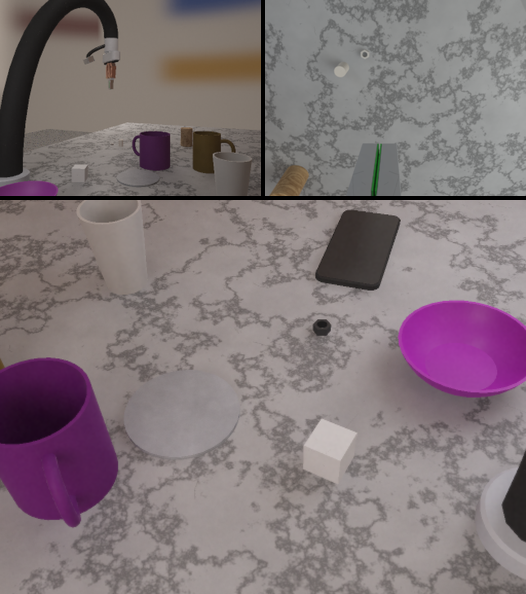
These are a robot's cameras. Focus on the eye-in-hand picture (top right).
the depth at the cylinder at (291,182) in cm? Tell me briefly.
Answer: The scene depth at the cylinder at (291,182) is 38.8 cm.
Now determine: the surface at (442,107) or the cap at (341,69), which is farther from the camera? Answer in a sentence.
Answer: Between the surface at (442,107) and the cap at (341,69), the greater distance from the camera belongs to the surface at (442,107).
Find the depth of the surface at (310,128). Answer in cm. Answer in a sentence.
Answer: Relative to the camera, the surface at (310,128) sits at a depth of 39.0 cm.
I'm checking: the surface at (517,193) further than 30 cm from the camera? Return a boolean.
Answer: true
how far apart the nut at (363,56) and the cap at (341,69)
Answer in cm. Answer in a sentence.
Answer: Between the nut at (363,56) and the cap at (341,69), the distance is 4.1 cm.
What's the depth to the nut at (363,56) in cm? Answer in a sentence.
Answer: The nut at (363,56) lies at roughly 32.8 cm from the camera.
In this picture, how far from the camera is the surface at (288,111) in cm? Answer in a sentence.
Answer: In camera coordinates, the surface at (288,111) has a depth of 37.4 cm.
